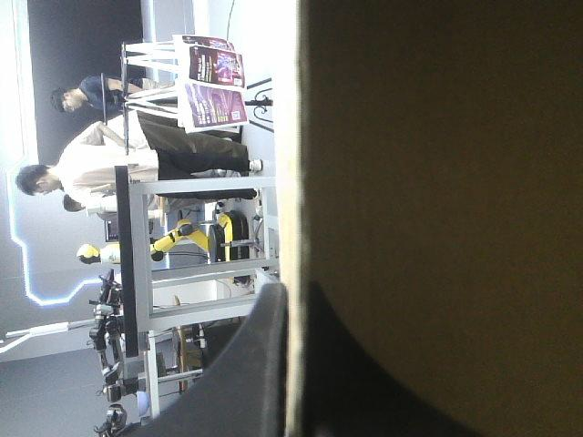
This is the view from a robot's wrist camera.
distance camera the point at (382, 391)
69 mm
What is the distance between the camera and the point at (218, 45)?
1491 mm
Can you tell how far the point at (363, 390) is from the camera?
70 mm
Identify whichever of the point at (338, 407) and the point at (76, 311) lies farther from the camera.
The point at (76, 311)
